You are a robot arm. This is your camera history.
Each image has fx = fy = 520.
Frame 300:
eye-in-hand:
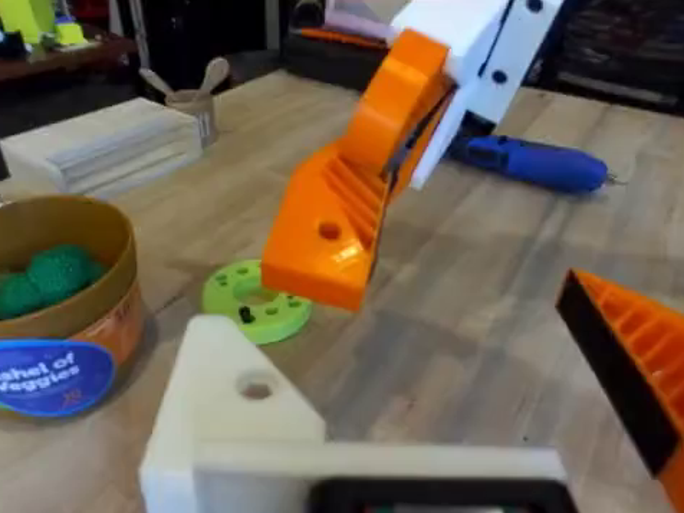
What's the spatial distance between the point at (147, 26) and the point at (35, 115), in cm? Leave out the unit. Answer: 111.8
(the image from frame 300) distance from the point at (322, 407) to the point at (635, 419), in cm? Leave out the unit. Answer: 24.8
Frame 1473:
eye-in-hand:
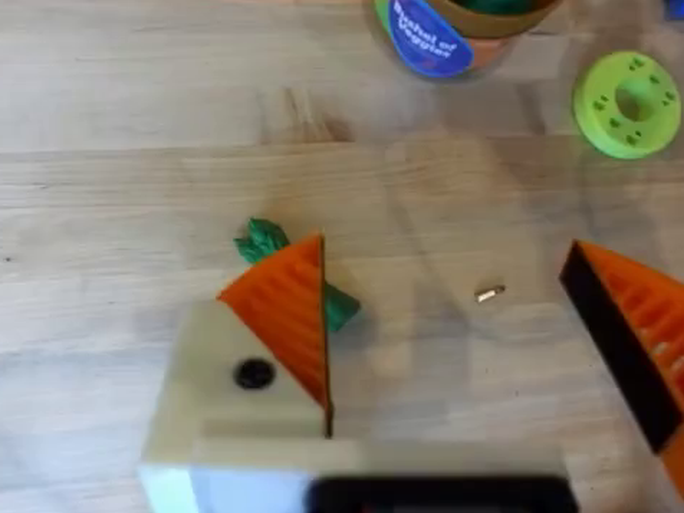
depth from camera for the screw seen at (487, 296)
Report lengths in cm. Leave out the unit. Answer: 41.2
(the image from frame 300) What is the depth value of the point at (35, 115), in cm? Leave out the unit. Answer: 278.3
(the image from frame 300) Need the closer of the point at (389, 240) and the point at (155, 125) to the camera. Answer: point at (389, 240)
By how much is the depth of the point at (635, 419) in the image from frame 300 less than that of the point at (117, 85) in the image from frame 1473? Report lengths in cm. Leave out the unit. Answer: 25.8
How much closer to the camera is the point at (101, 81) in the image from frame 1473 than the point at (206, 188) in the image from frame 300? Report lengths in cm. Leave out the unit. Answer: 20.6
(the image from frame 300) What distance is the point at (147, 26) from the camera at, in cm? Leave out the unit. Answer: 210.8
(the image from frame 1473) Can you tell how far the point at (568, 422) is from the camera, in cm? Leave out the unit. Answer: 39.9
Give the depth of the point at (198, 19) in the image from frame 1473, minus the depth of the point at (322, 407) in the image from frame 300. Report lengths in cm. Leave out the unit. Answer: 6.4
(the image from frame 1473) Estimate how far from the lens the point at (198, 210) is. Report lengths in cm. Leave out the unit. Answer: 38.1
